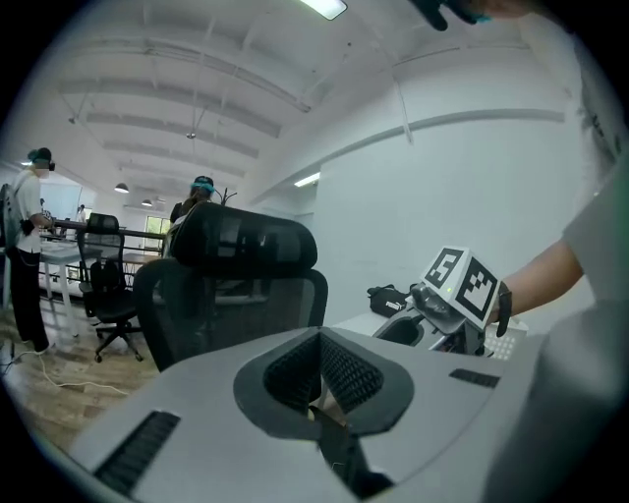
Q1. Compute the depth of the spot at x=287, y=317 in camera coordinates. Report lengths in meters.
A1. 0.412 meters.

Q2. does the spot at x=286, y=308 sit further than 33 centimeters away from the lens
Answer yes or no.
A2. Yes.

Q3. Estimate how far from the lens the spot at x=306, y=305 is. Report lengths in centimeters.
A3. 46.3 centimeters.

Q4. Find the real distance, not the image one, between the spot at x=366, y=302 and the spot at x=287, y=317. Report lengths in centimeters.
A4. 78.7 centimeters.

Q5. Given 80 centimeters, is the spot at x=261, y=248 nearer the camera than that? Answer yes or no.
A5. Yes.

